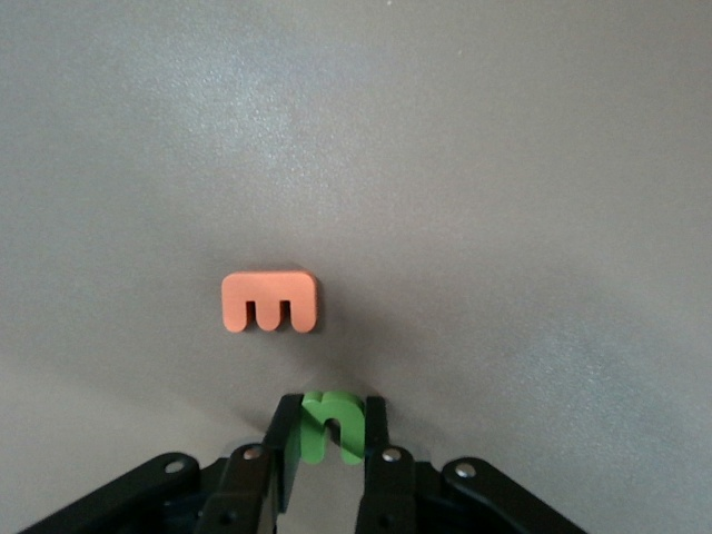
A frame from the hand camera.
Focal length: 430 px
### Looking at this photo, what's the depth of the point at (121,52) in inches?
5.7 in

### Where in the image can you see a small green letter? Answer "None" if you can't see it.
(335,423)

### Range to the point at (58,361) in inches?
6.2 in

